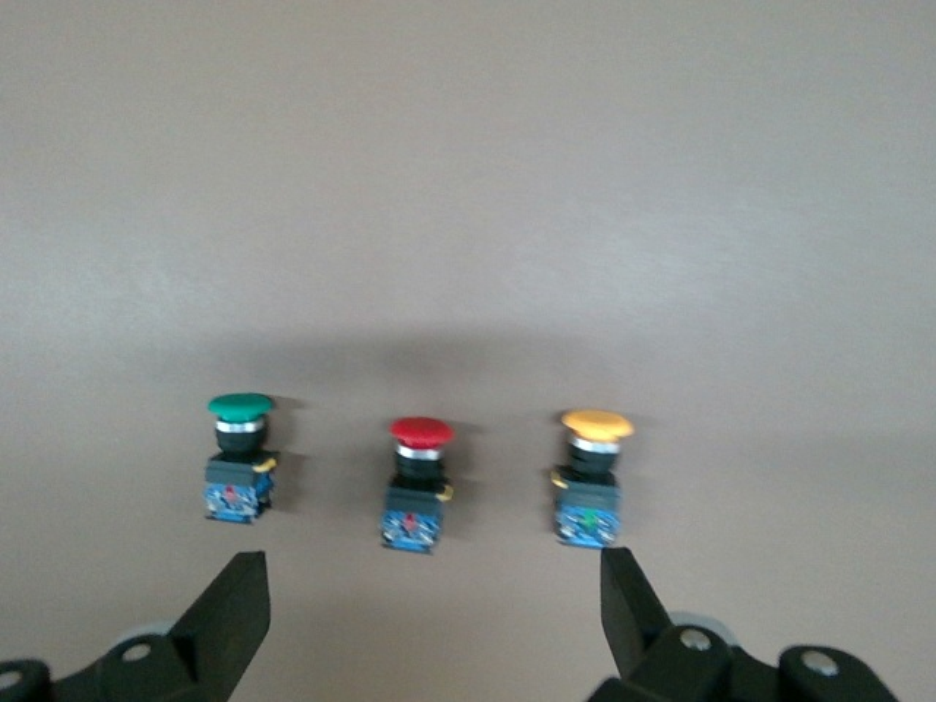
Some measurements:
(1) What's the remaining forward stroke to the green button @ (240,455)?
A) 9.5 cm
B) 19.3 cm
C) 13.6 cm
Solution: B
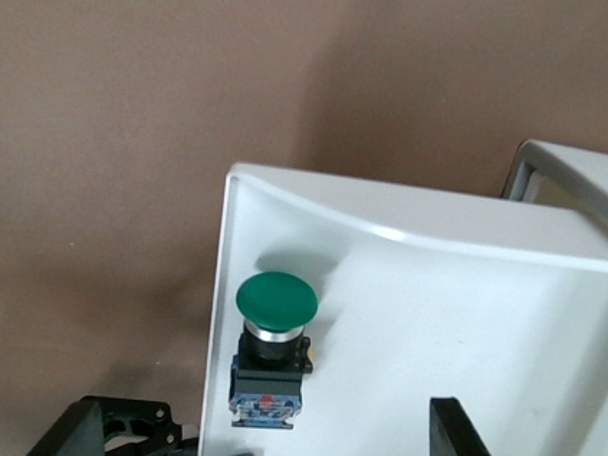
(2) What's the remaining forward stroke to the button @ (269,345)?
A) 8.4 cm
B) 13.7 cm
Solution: A
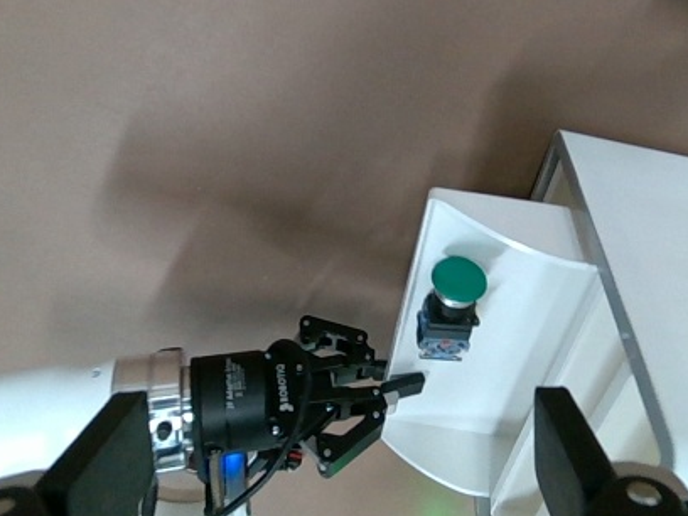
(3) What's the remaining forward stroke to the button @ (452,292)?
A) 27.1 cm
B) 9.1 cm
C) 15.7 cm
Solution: A
